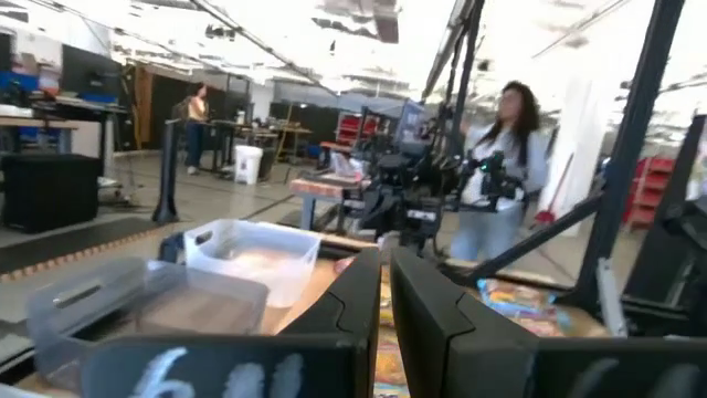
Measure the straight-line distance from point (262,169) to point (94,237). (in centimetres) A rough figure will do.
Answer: 306
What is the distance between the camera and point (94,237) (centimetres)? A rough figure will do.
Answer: 290
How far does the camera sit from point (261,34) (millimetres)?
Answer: 5276
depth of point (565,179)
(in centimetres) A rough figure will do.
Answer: 517
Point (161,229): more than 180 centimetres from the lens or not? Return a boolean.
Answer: true
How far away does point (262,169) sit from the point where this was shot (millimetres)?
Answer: 5782
